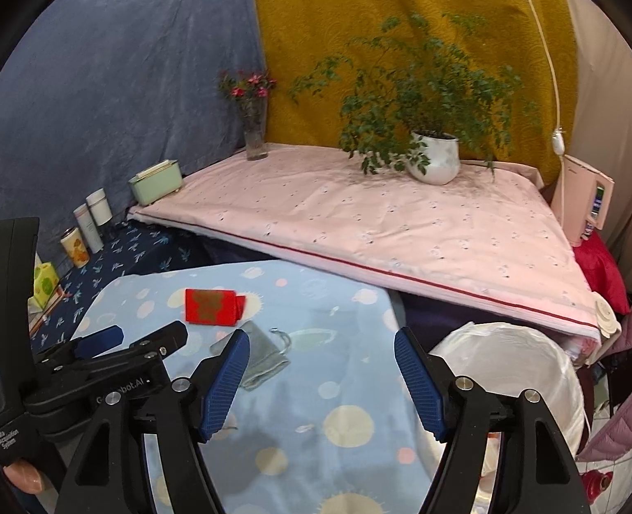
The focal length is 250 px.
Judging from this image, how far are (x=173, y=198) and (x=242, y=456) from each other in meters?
0.823

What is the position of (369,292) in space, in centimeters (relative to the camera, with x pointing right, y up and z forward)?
(8.3, -5.5, 38.9)

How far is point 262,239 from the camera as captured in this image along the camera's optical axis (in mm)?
485

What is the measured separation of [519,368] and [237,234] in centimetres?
57.9

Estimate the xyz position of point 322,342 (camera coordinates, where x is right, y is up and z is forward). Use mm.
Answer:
(8, -112, 320)

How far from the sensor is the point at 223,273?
46.5cm

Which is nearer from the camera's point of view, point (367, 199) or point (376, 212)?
point (376, 212)

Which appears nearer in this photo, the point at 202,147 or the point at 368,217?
the point at 368,217

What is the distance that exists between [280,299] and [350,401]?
0.195 metres

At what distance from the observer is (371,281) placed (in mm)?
396

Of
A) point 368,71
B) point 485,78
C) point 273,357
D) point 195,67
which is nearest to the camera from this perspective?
point 273,357

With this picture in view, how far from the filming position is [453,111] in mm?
450

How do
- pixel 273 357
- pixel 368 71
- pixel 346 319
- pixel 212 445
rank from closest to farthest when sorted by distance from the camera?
pixel 212 445, pixel 273 357, pixel 346 319, pixel 368 71

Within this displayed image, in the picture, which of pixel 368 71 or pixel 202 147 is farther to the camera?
pixel 202 147

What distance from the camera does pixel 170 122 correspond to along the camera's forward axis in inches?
32.34

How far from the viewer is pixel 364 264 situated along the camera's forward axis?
395 mm

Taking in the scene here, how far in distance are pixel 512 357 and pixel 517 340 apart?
0.036 meters

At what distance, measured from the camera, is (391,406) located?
0.771 feet

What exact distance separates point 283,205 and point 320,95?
2.001 feet

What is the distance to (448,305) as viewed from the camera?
0.348 metres

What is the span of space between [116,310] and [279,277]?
375 mm

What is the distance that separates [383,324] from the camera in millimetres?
335

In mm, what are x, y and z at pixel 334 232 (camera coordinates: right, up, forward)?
(32, 44, 456)
